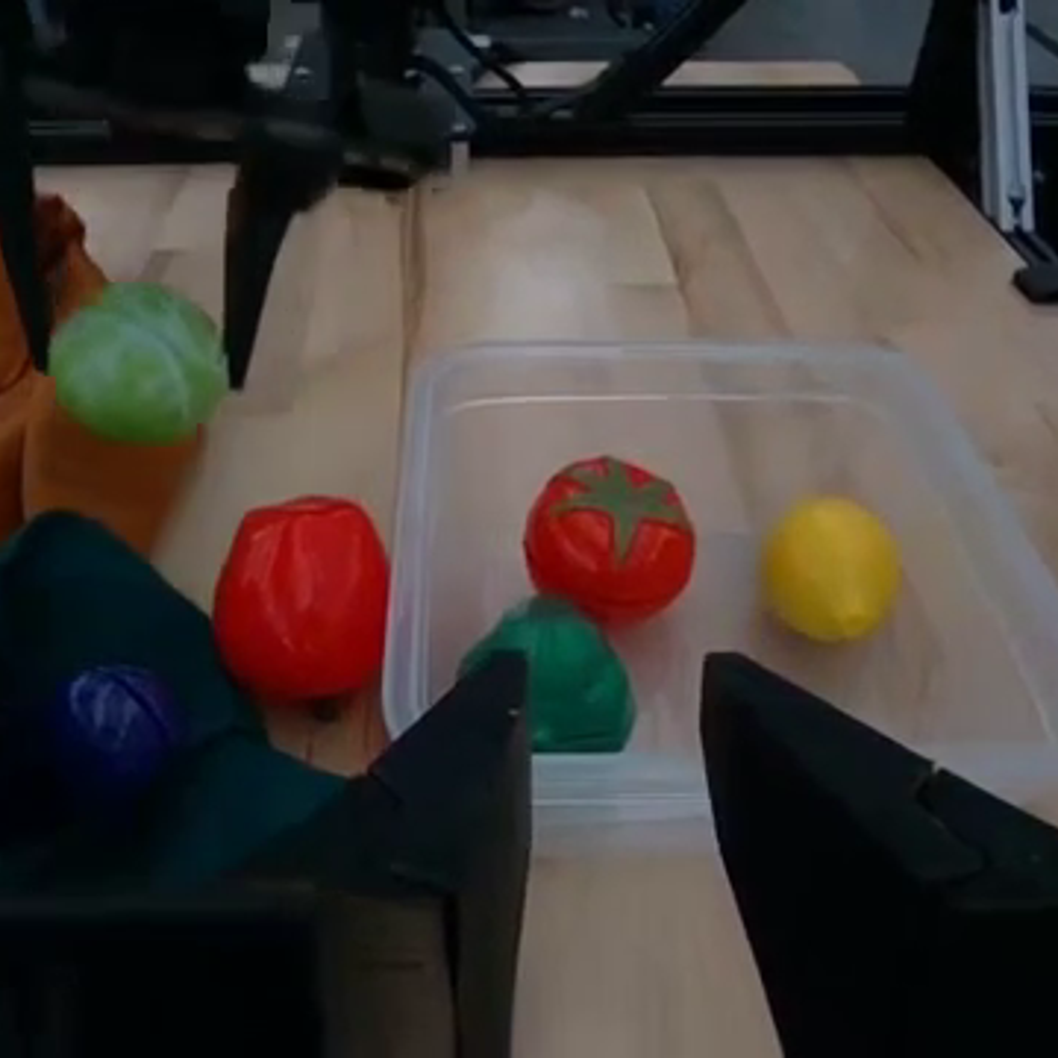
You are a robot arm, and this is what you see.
Q1. how wide would u say the lemon is
Use m.
A1. 0.043

Q2. From the camera, how far is the green pepper at 556,674? Use m.
A2. 0.250

Q3. What's the range from the camera to the red pepper at 301,598? Use m.
A3. 0.268

Q4. How far does the tomato lie from the point of view of this shot? Use m.
A4. 0.282

